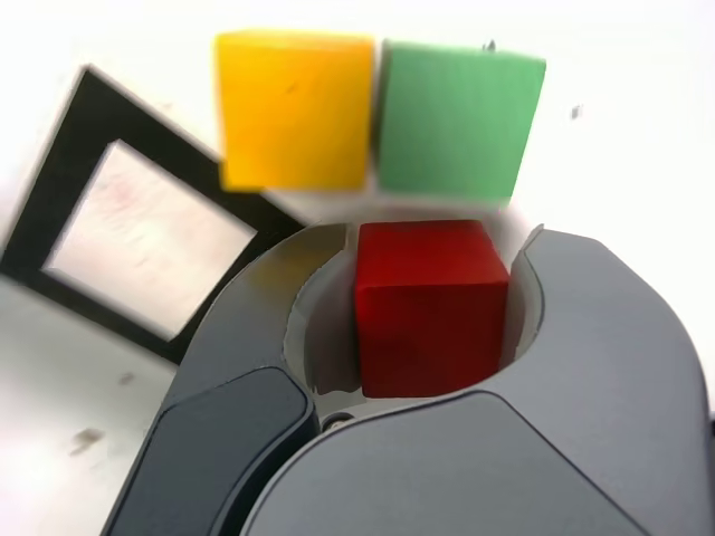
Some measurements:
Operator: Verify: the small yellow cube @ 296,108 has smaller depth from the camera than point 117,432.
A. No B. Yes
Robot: B
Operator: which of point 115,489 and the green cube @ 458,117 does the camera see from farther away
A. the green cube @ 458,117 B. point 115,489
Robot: B
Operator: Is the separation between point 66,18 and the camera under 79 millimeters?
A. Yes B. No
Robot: B
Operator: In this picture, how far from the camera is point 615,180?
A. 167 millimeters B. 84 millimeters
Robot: A
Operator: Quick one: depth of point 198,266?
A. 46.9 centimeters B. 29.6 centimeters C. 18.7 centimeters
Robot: C
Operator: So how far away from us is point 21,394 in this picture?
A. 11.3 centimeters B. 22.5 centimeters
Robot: B
